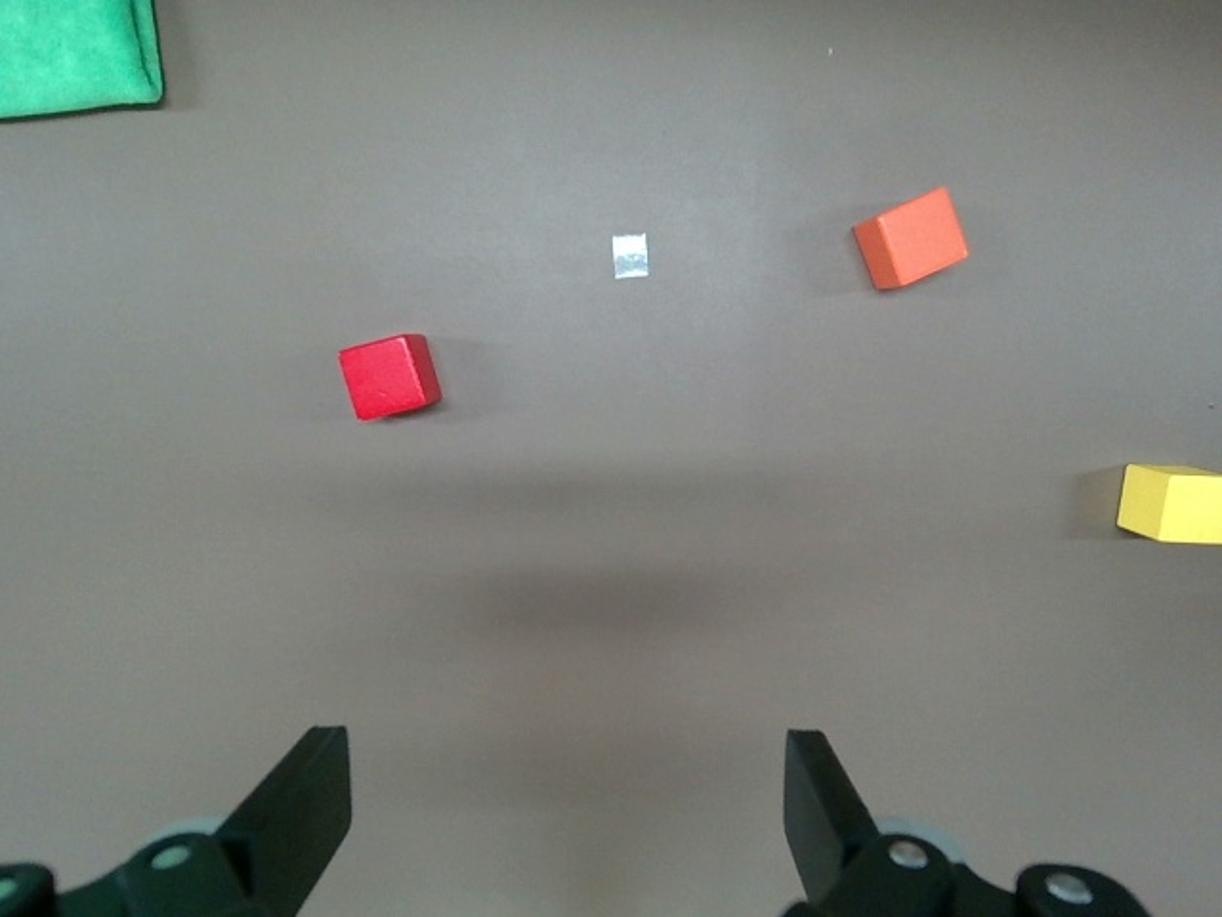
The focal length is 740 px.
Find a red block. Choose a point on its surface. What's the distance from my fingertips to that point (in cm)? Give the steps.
Where the fingertips would meet: pixel (570, 746), depth ≈ 16.4 cm
Red block: pixel (388, 373), depth ≈ 49.5 cm
Forward = object depth − fingertip depth = 49.5 − 16.4 = 33.1 cm
Right of the fingertips ≈ -14.3 cm
Down from the fingertips ≈ -12.5 cm
Straight-line distance = √(forward² + right² + down²) = √(33.1² + (-14.3)² + (-12.5)²) = 38.2 cm
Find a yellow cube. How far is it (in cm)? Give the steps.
Location: (1169, 501)
Opposite edges: (1168, 542), (1172, 467)
Apparent size = √((1172 − 1168)² + (542 − 467)²) = 75 px
Real size ≈ 5.4 cm
Depth = focal length × real size / apparent size = 740 × 5.4 / 75 = 53.3 cm
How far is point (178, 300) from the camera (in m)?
0.53
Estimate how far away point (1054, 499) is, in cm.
56.5
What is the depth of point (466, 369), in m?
0.54
